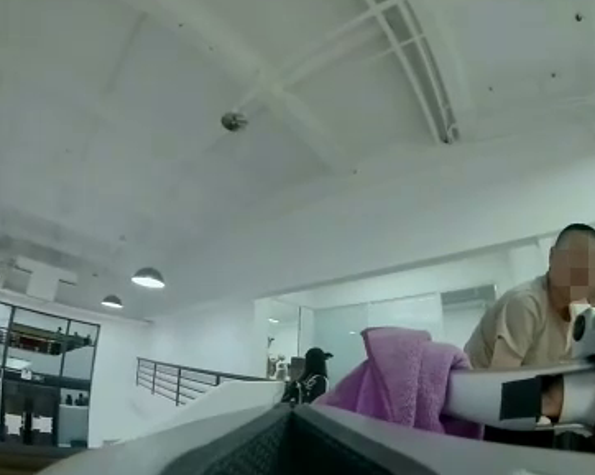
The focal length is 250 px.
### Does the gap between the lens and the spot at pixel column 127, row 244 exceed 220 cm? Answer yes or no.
yes

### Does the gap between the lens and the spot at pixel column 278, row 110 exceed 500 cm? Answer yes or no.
no

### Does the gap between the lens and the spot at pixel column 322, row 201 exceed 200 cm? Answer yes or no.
yes

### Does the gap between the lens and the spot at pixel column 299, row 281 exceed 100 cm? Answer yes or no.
yes

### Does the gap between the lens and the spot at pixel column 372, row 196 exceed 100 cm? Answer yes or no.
yes

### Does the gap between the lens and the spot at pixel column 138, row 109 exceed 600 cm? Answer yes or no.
no

